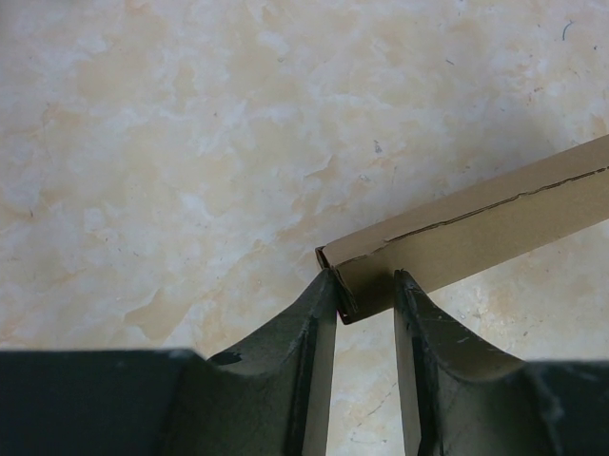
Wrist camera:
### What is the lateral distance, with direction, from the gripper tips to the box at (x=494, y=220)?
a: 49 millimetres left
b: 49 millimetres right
b

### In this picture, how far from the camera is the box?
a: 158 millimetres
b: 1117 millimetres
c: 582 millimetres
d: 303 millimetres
a

